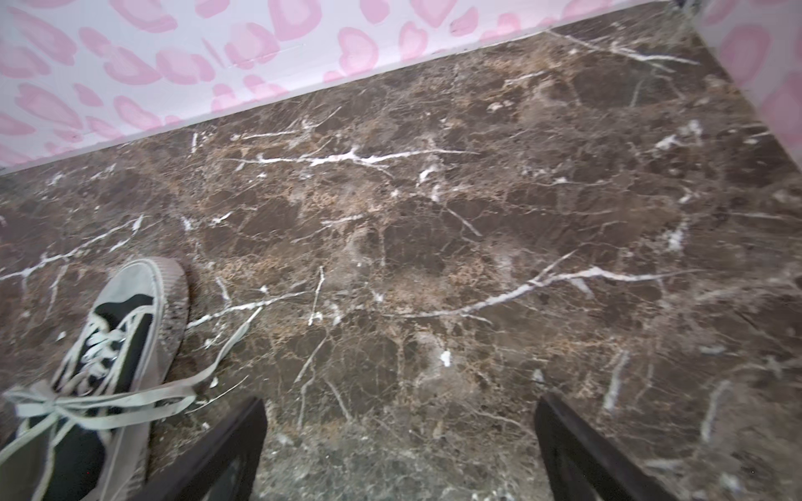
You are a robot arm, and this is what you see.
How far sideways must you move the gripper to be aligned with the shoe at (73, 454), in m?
left: 0.239 meters
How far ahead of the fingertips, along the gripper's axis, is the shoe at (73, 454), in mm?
~61 millimeters
